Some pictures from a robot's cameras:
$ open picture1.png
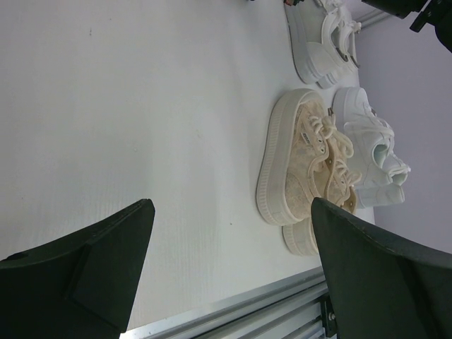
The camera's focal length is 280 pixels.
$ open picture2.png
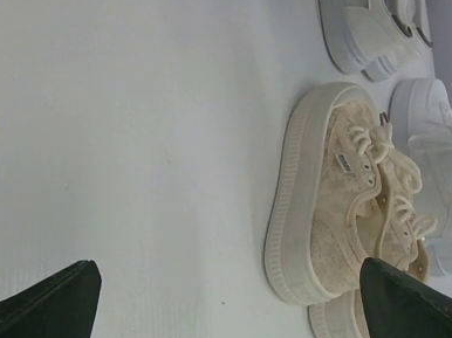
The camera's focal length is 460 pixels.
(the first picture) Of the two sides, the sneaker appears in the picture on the right.
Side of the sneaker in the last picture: right.
